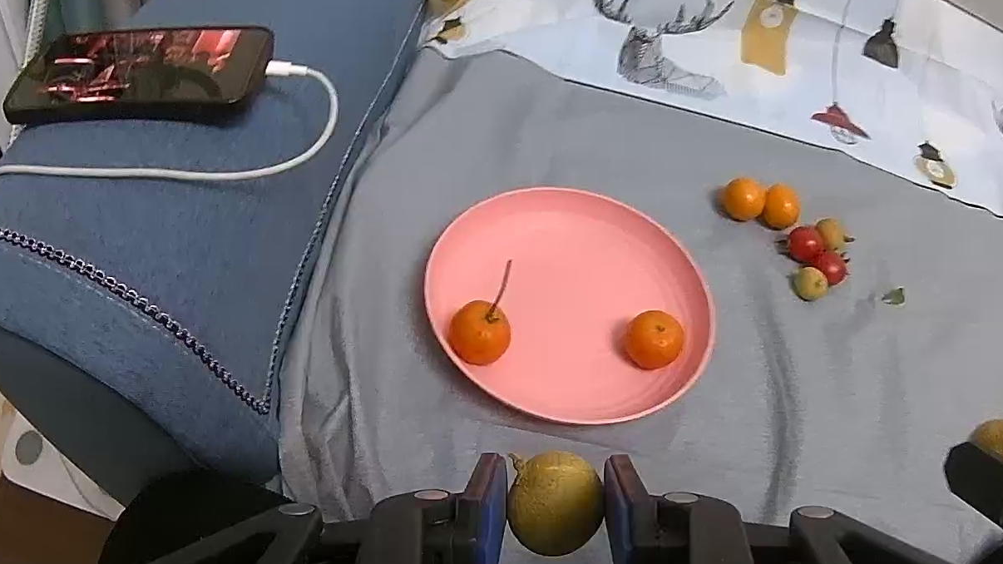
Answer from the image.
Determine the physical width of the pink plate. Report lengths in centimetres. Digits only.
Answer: 19.9
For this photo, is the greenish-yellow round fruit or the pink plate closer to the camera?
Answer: greenish-yellow round fruit
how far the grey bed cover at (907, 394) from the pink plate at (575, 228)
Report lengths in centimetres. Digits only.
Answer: 30.1
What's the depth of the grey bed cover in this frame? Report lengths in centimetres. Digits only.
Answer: 44.1
